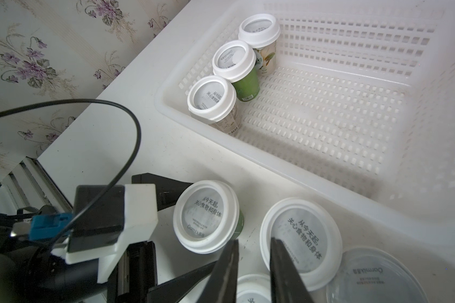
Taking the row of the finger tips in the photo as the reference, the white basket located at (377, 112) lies above it.
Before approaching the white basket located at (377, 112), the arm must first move 19 cm right and 1 cm up.
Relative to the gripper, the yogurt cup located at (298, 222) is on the right.
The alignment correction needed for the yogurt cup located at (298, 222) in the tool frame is 5 cm right and 5 cm down.
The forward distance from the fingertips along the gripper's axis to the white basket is 21 cm.
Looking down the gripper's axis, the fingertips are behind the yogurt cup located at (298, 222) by 6 cm.
